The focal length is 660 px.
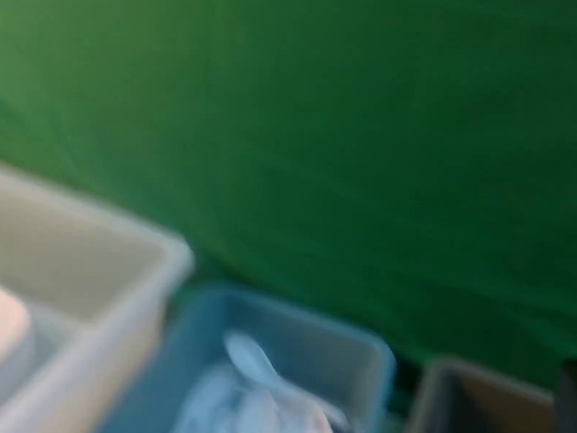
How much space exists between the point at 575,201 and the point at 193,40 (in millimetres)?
379

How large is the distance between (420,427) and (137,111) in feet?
1.41

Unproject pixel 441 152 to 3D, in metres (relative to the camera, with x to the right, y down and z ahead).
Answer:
(0.138, -0.058, 0.587)

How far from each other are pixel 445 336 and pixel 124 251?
1.167 feet

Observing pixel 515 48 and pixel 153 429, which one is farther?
pixel 153 429

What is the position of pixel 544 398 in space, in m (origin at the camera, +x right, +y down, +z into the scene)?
(0.268, 0.192, 0.663)

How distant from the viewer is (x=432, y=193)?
61.1cm

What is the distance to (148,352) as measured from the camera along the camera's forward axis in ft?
2.39

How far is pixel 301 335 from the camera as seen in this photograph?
745 mm

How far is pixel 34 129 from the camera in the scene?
768 mm

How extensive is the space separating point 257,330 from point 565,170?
1.279 ft

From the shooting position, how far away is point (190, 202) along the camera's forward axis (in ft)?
2.41

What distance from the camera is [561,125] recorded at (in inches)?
20.96

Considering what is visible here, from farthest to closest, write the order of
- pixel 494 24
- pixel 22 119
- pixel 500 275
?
pixel 22 119 > pixel 500 275 > pixel 494 24

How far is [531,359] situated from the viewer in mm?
658

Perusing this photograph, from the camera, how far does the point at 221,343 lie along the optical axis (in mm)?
774

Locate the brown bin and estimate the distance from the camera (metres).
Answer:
(488,413), 0.697 metres
